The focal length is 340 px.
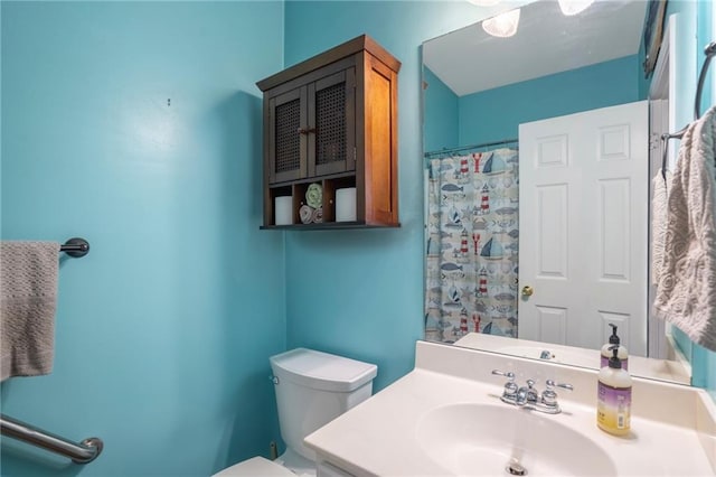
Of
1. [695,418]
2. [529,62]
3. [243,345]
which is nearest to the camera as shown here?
[695,418]

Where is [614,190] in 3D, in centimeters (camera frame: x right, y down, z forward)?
(65, -12, 87)

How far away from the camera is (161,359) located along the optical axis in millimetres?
1166

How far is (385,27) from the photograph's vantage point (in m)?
1.25

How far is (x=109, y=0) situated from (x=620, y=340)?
175cm

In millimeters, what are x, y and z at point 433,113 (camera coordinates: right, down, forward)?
(258, -426, 1161)

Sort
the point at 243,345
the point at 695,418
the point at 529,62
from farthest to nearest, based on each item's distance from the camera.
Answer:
the point at 243,345 → the point at 529,62 → the point at 695,418

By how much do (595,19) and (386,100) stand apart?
0.61m

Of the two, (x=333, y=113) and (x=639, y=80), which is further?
(x=333, y=113)

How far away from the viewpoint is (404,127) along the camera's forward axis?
1215 mm

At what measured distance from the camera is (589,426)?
0.77 m

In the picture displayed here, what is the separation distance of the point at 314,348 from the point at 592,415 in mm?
995

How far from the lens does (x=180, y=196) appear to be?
1219mm

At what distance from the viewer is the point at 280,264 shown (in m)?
1.56

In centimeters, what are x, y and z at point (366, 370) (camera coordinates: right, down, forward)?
(3, 47, 121)

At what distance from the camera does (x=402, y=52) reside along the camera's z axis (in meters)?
1.22

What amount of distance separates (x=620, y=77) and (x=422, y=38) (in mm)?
607

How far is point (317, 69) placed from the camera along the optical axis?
117cm

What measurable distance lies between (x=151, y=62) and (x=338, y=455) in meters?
1.30

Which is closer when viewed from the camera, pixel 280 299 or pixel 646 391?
pixel 646 391

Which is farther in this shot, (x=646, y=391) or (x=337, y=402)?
(x=337, y=402)

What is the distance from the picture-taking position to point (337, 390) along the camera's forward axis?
114 centimetres

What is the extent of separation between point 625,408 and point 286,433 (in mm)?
1083
